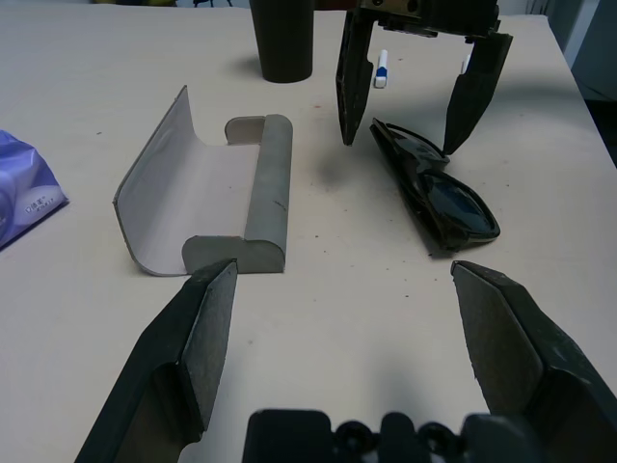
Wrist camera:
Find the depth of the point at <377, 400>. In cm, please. 15.4cm.
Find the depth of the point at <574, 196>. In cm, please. 24.8cm.
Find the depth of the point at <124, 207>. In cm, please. 19.0cm.
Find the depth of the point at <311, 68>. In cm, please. 43.8cm.
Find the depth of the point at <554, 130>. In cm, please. 31.7cm.
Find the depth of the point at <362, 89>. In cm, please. 23.8cm.
